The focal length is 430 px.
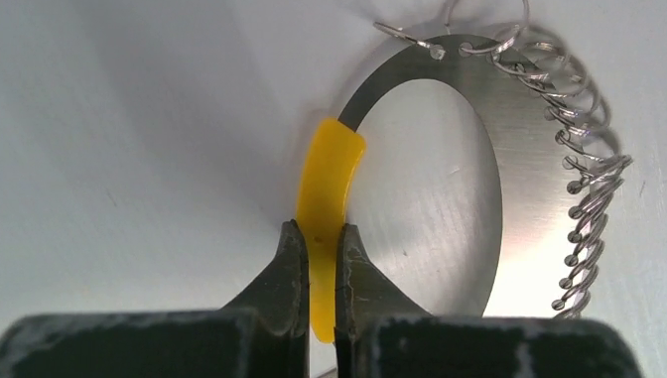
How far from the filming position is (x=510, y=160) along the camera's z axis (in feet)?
0.47

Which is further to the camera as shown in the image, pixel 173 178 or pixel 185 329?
pixel 173 178

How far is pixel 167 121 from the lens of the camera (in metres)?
0.14

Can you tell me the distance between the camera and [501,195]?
148mm

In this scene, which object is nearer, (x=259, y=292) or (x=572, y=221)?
(x=259, y=292)

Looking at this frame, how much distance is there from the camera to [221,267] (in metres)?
0.16

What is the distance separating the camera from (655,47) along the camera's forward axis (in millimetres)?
131

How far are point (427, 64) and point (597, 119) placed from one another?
0.192ft

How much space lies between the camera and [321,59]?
0.443 ft

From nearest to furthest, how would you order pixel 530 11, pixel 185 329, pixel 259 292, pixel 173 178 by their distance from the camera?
pixel 185 329 → pixel 259 292 → pixel 530 11 → pixel 173 178

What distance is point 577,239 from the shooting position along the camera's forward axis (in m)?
0.15

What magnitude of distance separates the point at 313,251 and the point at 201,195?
0.185 feet

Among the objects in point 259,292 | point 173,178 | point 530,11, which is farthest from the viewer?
point 173,178

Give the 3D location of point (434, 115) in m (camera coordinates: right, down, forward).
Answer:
(0.033, -0.024, 0.140)

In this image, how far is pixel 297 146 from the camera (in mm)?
144

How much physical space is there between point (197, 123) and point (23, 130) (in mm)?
61

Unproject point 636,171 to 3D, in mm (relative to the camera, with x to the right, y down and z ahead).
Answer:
(102, -6, 143)

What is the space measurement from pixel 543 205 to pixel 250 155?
102mm

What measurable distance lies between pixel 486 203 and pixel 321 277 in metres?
0.08

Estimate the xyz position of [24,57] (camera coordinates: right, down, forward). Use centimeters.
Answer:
(-10.1, -4.3, 13.8)

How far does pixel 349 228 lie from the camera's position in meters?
0.14

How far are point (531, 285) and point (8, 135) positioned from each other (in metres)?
0.19
